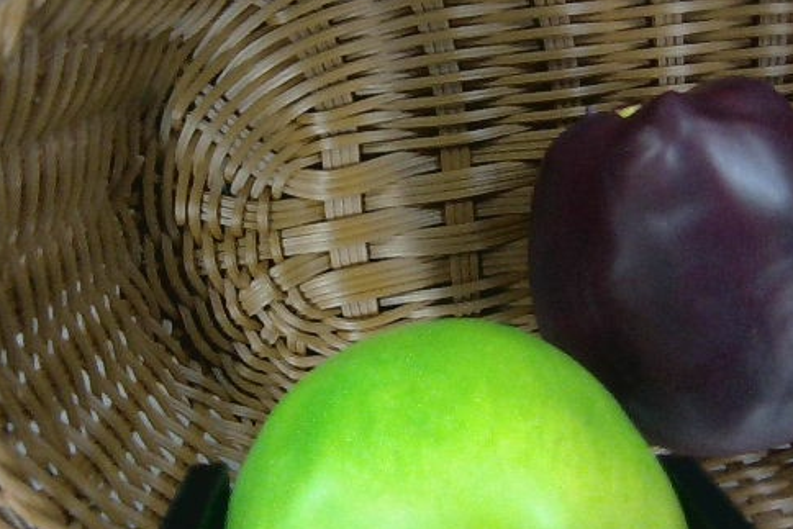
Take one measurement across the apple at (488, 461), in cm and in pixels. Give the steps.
Real size ≈ 7.5 cm
Edges: (244, 461), (657, 461)
Size in pixels = 657 − 244 = 413 px
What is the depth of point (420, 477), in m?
0.123
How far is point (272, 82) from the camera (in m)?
0.210
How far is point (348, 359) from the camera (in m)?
0.146
